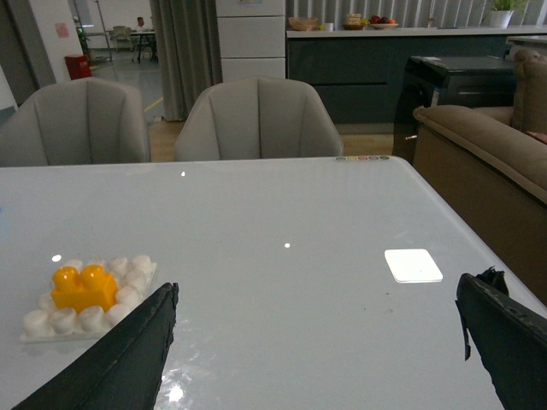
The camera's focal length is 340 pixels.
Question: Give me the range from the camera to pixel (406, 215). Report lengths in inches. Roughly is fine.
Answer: 25 inches.

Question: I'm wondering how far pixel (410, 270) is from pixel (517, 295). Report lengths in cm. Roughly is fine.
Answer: 14 centimetres.

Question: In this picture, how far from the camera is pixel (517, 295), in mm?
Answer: 453 millimetres.

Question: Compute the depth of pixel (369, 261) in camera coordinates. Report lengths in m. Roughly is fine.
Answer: 0.53 metres.

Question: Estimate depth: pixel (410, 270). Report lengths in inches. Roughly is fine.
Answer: 20 inches.

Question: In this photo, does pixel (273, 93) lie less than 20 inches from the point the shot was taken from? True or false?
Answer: False.

